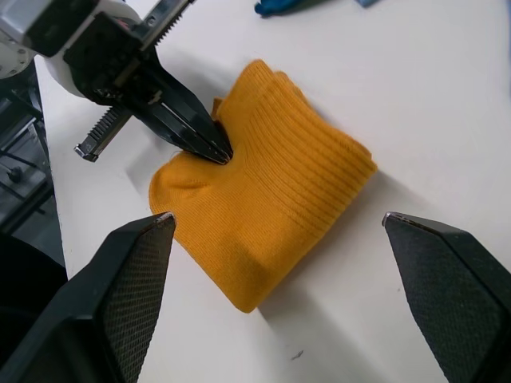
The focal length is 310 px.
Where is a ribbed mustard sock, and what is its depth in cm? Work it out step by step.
Location: (252, 213)
Endpoints: (190, 253), (317, 115)
Size in pixels = √((317 − 190)² + (253 − 115)²) = 188 px
Actual size ≈ 8.3 cm
Depth = focal length × actual size ÷ size in pixels = 310 × 8.3 ÷ 188 = 13.7 cm
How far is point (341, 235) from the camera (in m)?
0.136
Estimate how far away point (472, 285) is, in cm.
6.3
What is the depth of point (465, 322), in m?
0.065
